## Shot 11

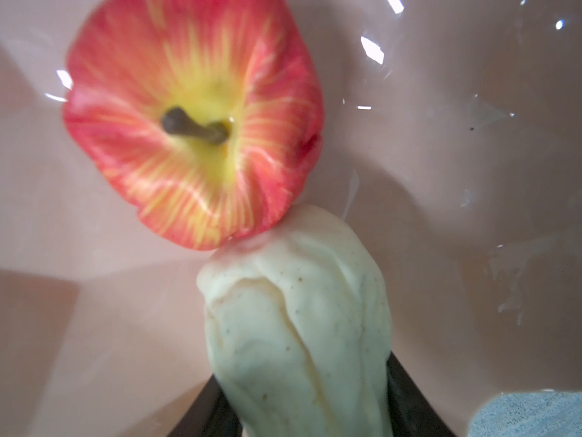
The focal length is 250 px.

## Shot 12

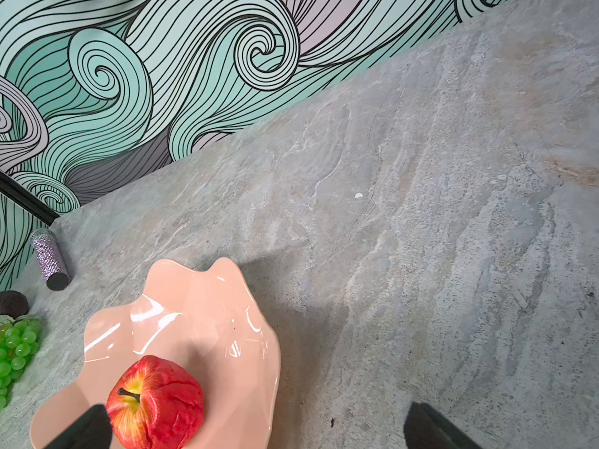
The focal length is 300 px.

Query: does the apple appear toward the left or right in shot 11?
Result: left
